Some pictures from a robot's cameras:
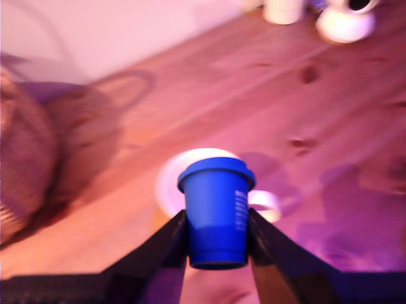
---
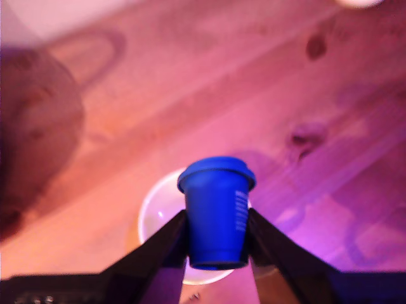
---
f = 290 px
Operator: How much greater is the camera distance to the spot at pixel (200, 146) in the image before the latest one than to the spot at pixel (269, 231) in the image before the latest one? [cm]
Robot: Approx. 28.8 cm.
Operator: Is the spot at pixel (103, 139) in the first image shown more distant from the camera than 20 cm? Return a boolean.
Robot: True
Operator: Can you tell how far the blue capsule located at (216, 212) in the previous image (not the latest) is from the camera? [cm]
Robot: Approx. 10.8 cm.
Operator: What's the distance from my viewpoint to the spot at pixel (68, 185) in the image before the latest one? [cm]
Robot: Approx. 37.5 cm.
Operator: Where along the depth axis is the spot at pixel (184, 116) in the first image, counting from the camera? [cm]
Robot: Approx. 43.2 cm.
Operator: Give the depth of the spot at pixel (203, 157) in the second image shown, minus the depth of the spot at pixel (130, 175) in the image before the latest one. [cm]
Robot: -6.0 cm.
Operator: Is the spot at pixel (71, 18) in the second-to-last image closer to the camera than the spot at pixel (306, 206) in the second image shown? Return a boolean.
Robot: False
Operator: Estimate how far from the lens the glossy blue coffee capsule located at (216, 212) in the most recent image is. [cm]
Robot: Approx. 10.8 cm.
